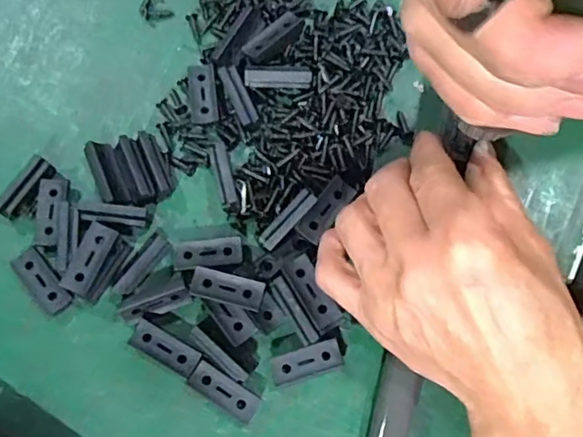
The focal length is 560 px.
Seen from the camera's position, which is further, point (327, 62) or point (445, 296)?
point (327, 62)

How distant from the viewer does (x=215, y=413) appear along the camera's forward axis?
268mm

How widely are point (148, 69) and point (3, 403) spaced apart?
0.616 ft

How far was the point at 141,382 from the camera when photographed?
270mm

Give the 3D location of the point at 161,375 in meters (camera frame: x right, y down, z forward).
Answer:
(-0.063, 0.076, 0.272)

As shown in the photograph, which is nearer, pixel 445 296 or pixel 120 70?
pixel 445 296

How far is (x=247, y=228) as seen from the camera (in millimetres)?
288

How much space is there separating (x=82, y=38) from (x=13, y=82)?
45 mm

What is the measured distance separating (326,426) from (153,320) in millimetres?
98

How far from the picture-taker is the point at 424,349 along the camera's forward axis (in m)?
0.225

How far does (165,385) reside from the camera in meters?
0.271

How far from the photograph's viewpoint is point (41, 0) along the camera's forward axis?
32.2 centimetres

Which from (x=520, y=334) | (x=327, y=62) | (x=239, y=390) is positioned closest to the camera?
(x=520, y=334)

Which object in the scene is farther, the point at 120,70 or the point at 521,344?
the point at 120,70

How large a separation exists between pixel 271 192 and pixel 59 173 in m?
0.114

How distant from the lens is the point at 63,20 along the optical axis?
0.318 metres

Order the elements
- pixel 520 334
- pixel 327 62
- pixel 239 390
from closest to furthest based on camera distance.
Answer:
pixel 520 334, pixel 239 390, pixel 327 62

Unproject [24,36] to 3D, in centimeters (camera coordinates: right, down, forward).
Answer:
(-15.1, -10.3, 31.7)

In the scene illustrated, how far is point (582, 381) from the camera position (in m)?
0.208

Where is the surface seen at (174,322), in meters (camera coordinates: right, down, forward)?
(-0.058, 0.051, 0.276)

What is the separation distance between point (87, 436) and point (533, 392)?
20.1cm

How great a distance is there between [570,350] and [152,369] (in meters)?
0.184

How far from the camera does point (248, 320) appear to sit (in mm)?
272
